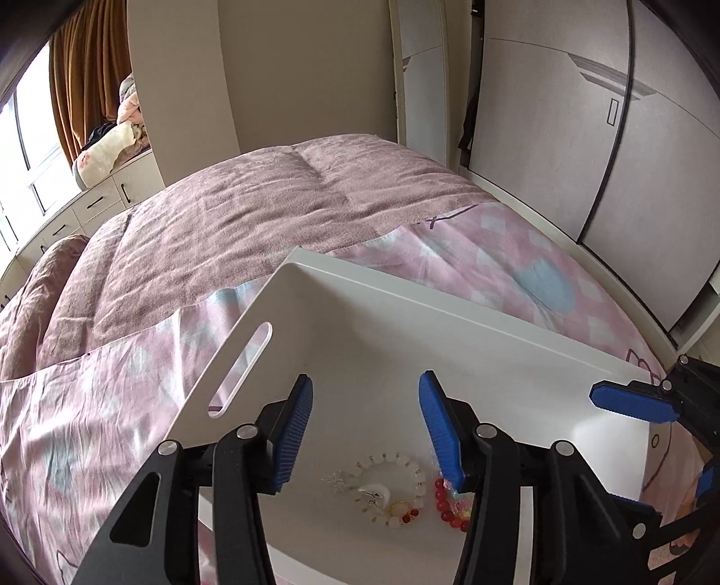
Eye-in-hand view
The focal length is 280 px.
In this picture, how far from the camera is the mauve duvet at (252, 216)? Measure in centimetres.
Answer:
40.5cm.
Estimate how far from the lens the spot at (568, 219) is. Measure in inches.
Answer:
43.6in.
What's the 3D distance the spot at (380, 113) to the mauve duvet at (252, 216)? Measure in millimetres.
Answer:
1218mm.
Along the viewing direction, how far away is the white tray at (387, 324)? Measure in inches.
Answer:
7.7in.
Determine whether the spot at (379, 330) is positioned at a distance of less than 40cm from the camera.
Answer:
Yep.
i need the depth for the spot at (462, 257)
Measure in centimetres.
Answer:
30.3cm.
